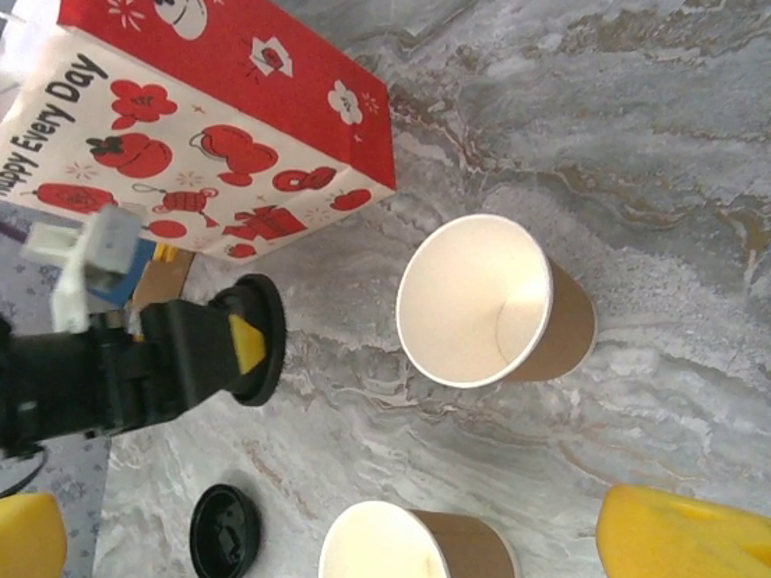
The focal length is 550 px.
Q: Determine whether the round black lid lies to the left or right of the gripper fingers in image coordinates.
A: Left.
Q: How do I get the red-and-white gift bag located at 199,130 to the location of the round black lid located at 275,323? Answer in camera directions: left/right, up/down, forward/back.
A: 5.3 centimetres to the right; 12.8 centimetres down; 1.7 centimetres back.
